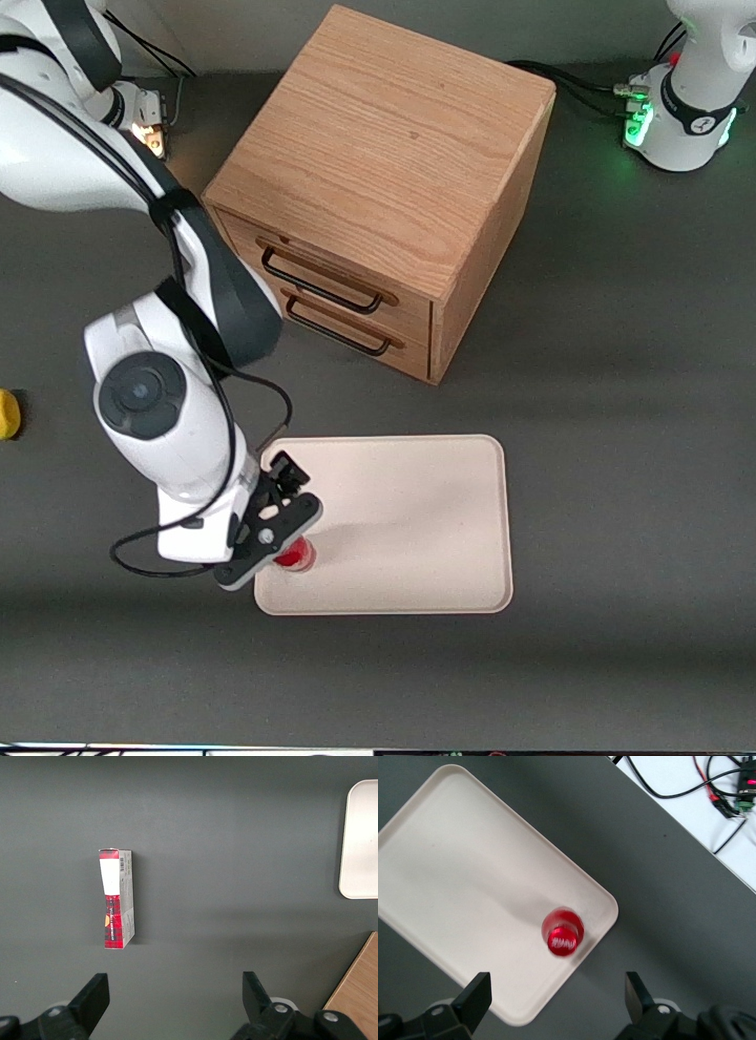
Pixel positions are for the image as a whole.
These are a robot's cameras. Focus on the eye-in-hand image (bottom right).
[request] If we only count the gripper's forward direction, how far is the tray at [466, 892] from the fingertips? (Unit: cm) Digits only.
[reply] 22.5
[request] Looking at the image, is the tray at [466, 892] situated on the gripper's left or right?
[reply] left
